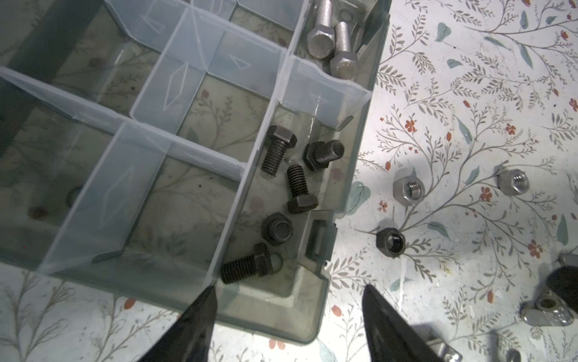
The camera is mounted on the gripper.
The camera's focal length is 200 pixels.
In Hebrew reading order, which of the black screw at (284, 140) or the black hex nut at (390, 239) would be read last? the black screw
To have a horizontal scan of the image reach the black screw at (284, 140) before the black hex nut at (390, 239), should it begin at the right or left edge? left
